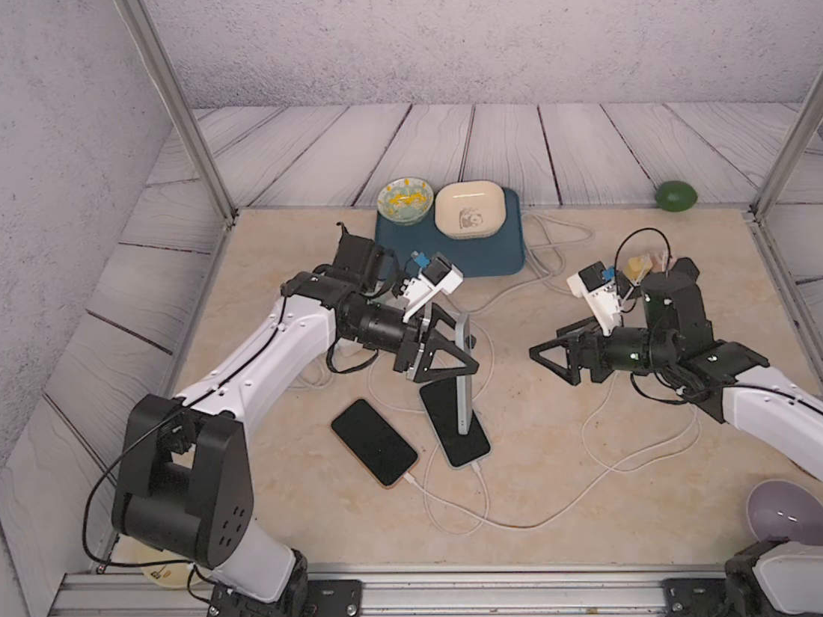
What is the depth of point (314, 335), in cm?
58.7
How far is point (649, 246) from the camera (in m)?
1.173
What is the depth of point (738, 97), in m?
1.068
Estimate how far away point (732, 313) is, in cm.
106.3
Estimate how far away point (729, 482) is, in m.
0.859
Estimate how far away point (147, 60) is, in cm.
96.8
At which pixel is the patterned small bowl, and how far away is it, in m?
(402, 200), 1.210 m
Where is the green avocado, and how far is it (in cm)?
(673, 195), 120.9 cm
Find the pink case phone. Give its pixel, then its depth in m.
(383, 451), 0.892 m
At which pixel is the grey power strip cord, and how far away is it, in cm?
(538, 218), 120.9 cm
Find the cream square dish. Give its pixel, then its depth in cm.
(468, 209), 119.2 cm
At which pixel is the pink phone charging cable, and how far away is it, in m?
(408, 476), 0.862 m
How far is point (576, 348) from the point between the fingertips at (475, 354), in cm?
13.1
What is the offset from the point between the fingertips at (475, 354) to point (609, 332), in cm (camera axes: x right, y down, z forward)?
17.3, -3.0, -0.9
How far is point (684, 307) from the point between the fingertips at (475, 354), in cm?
26.5
